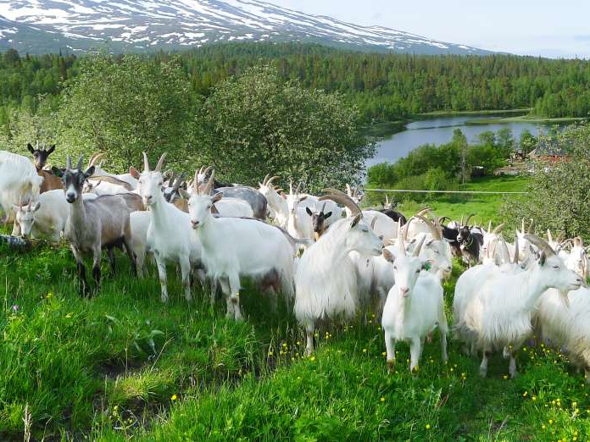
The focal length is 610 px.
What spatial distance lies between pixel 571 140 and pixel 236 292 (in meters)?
25.3

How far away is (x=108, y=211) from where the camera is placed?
8.18 metres

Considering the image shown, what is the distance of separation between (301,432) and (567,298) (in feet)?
14.1

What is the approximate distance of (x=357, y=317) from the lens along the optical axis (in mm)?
7141

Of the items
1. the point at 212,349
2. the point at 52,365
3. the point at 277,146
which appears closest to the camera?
the point at 52,365

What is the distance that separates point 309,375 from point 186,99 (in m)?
33.0

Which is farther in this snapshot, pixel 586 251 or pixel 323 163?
pixel 323 163

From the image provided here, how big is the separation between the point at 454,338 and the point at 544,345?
1.13 metres

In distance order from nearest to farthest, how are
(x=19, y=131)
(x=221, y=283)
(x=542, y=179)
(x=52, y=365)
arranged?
1. (x=52, y=365)
2. (x=221, y=283)
3. (x=542, y=179)
4. (x=19, y=131)

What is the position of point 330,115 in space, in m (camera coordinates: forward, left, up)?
(36.00, -2.11, 6.27)

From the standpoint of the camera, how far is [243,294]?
8.38m

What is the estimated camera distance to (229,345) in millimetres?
5974

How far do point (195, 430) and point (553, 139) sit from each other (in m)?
28.9

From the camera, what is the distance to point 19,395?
177 inches

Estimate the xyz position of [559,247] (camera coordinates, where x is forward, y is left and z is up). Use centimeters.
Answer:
(1195, -532, -54)

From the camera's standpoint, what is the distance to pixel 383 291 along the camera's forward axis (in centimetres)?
787

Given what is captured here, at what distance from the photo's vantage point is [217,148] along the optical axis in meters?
34.7

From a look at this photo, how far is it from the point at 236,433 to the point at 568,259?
10.5m

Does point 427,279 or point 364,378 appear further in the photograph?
point 427,279

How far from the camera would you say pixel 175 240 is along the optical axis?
7.59 meters

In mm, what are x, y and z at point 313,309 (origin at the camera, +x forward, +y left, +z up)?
(6597, -203, -961)

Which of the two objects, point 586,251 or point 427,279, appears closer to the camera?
point 427,279

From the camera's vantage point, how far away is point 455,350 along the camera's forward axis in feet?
23.9
